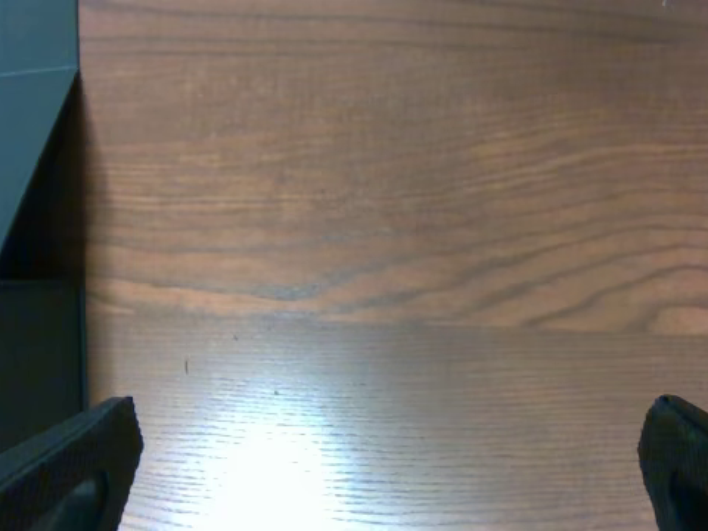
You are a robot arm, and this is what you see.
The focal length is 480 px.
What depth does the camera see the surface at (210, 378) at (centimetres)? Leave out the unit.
35.6
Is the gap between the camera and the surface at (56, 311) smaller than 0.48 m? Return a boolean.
True
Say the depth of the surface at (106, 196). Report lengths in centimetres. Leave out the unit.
37.0
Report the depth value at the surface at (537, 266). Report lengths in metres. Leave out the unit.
0.320
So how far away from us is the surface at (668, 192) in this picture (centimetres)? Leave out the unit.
30.7
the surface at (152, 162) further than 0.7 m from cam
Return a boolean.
False
